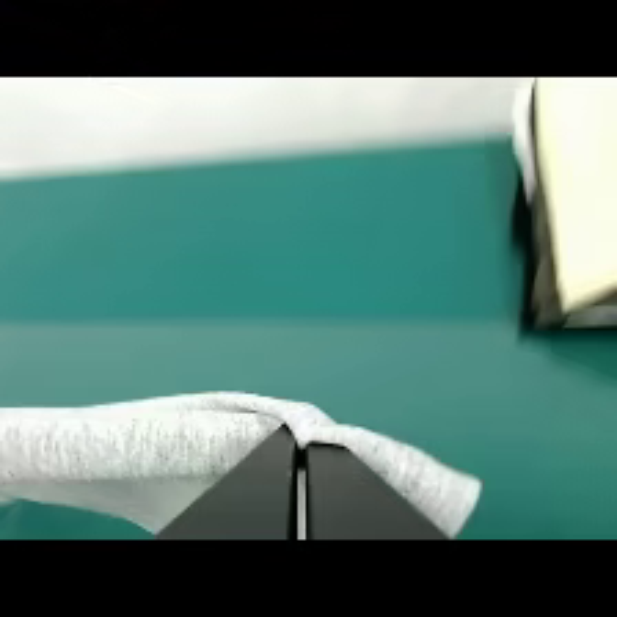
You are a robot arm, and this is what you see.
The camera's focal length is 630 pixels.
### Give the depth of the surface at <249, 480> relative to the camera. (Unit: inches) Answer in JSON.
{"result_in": 5.0}

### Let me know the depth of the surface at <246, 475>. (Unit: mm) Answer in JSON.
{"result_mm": 129}

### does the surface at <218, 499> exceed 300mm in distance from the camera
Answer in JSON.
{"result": false}

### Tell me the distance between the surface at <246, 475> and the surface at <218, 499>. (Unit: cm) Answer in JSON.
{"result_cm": 1.3}

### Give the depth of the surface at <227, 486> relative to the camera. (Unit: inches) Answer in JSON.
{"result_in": 4.9}

